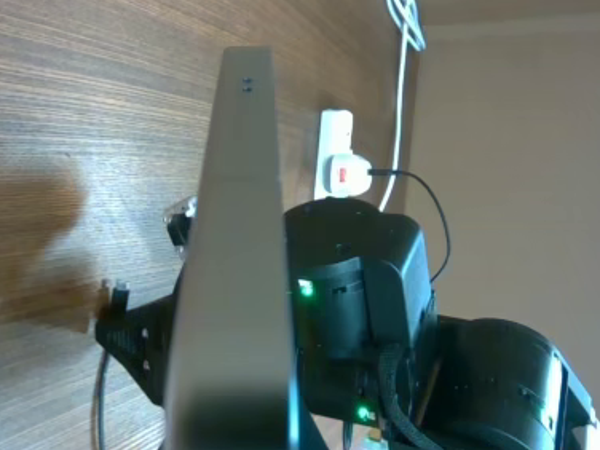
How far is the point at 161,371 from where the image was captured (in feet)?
1.03

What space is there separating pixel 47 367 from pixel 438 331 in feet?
0.81

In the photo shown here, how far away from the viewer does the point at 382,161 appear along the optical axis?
88.8 centimetres

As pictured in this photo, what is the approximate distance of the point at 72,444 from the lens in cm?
35.5

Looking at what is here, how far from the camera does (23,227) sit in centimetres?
30.1

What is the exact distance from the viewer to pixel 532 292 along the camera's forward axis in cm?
95.8

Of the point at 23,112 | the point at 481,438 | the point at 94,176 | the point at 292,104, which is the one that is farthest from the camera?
the point at 292,104

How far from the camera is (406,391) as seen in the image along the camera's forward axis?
9.85 inches

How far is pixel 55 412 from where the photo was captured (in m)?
0.34

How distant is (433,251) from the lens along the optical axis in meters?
1.03

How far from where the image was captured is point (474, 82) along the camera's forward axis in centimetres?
97.5

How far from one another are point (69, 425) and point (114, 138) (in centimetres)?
20.6

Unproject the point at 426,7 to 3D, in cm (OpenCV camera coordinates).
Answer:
(21.6, -37.5, 91.1)

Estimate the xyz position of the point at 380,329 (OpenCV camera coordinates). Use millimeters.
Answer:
(37, 48, 244)

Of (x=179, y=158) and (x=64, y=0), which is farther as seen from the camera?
(x=179, y=158)

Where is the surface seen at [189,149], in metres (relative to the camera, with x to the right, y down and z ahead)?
(-0.095, -0.065, 0.436)

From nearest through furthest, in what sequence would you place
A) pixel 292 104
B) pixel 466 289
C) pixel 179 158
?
pixel 179 158 < pixel 292 104 < pixel 466 289

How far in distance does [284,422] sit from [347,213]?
0.20m

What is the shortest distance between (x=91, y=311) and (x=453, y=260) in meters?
0.79

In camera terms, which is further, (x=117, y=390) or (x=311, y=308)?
(x=117, y=390)

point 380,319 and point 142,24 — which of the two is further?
point 142,24

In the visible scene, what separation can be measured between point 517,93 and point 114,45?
2.603ft

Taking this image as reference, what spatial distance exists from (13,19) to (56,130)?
6.8 cm
